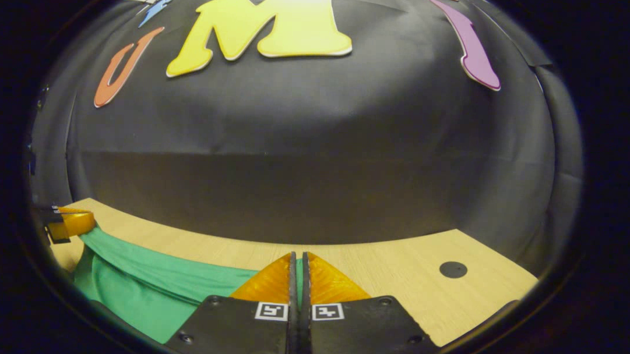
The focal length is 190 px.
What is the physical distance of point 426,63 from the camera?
0.203 m

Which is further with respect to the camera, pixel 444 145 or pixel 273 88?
pixel 444 145

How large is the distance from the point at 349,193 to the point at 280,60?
24.4 cm

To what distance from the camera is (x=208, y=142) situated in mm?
232

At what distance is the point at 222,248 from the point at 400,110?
0.381 meters

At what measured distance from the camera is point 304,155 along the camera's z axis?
0.242 m

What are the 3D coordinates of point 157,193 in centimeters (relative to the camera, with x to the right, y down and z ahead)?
(-29.8, 4.0, 25.7)

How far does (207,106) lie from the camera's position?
0.730ft

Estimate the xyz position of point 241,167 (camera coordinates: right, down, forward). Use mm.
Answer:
(-102, -14, 245)

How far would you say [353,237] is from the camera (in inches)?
12.16

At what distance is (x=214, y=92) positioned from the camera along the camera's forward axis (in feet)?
0.721

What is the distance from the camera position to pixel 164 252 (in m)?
0.219

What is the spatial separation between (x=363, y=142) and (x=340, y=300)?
0.213 m

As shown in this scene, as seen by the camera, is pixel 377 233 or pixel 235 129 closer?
pixel 235 129

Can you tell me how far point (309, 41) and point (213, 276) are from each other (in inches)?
16.32

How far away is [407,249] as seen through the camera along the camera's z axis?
301mm

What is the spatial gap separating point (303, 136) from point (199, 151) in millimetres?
157

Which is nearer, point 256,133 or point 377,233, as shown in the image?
point 256,133

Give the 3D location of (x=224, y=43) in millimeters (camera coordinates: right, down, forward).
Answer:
(-148, -255, 206)

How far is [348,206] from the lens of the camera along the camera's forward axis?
28.0 centimetres

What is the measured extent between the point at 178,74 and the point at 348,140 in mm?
324
